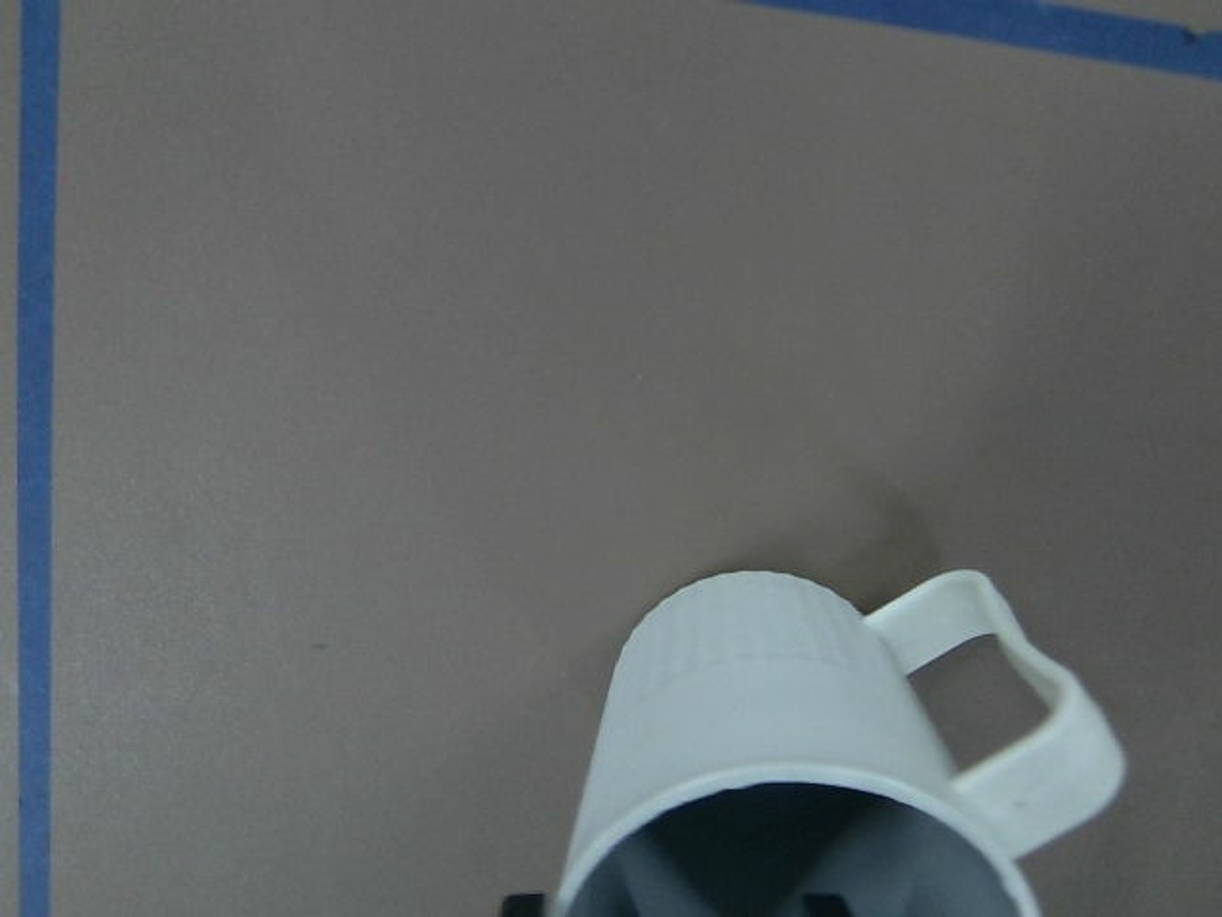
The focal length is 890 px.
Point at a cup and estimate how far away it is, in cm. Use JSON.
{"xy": [783, 755], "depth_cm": 15.1}
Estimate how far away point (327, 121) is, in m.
0.227
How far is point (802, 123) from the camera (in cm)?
22.0
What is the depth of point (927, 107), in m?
0.218
